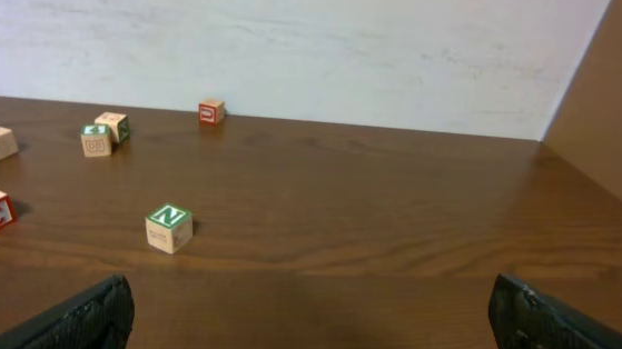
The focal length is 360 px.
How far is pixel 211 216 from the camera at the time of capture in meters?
0.378

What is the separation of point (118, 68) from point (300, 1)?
0.963ft

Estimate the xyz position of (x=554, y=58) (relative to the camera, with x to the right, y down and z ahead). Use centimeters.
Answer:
(41.6, -19.8, 61.8)

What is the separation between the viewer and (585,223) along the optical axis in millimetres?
465

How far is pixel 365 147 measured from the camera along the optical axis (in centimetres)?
56.7

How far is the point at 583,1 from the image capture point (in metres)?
0.574

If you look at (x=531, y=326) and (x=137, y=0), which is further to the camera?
(x=137, y=0)

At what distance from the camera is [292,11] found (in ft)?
1.740

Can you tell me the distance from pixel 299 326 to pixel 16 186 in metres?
0.334

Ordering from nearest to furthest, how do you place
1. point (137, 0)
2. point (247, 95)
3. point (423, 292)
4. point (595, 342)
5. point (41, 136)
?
point (595, 342), point (423, 292), point (41, 136), point (137, 0), point (247, 95)

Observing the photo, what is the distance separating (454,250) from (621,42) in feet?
1.507

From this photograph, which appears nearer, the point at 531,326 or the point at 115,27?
the point at 531,326

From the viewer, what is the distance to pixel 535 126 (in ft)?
2.249

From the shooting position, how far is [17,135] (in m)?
0.457

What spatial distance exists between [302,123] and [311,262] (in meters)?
0.318

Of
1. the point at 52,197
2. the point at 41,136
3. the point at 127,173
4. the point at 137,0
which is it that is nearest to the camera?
the point at 52,197

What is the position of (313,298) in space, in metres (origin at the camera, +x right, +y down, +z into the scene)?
(0.002, 0.105, 0.305)

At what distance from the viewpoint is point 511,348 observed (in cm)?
8.7

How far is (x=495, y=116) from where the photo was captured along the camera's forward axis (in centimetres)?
66.3

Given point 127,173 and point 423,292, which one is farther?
point 127,173

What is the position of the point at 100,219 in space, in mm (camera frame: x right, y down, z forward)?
(-206, 44, 349)

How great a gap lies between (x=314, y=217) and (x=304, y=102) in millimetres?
266

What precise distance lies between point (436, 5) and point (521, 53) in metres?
0.180
